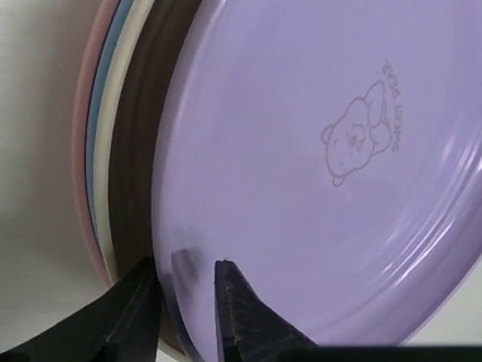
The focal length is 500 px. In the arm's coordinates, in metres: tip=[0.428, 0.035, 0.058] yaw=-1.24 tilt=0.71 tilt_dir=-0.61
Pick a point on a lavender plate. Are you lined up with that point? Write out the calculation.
Lavender plate: at (377, 62)
Spot straight below the gripper: (179, 265)
Gap right in the image ≈ 0.101 m
Gap up in the image ≈ 0.048 m
Image right, in the arm's axes = (cos(yaw), sin(yaw)) = (cos(-1.24), sin(-1.24)) = (0.325, -0.946)
Image up, in the arm's axes = (-sin(yaw), cos(yaw)) = (0.946, 0.325)
Move = gap right × image right + gap up × image up = 0.101 × (0.325, -0.946) + 0.048 × (0.946, 0.325) = (0.078, -0.080) m
New position = tip + move = (0.428, 0.035) + (0.078, -0.080) = (0.506, -0.045) m
Distance to move = √(0.078² + (-0.080)²) = 0.112 m
Lined up (within 0.02 m)? 0.112 ≥ 0.02, so no
